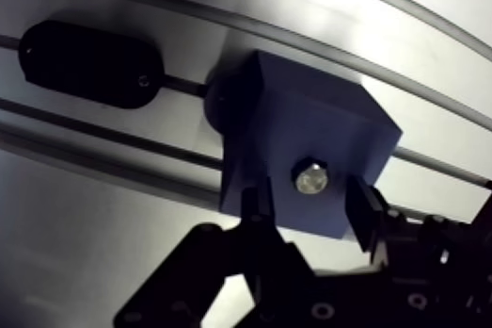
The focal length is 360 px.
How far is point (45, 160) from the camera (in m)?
0.243
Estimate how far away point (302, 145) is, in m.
0.173
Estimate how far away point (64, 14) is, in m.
0.200
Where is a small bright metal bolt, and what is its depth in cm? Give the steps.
Location: (310, 178)
Edges: (294, 182), (327, 175)
Apparent size = sqrt((327 - 294)**2 + (182 - 175)**2) = 34 px
Real size ~ 1.7 cm
Depth = focal length * real size / apparent size = 360 * 1.7 / 34 = 18.0 cm
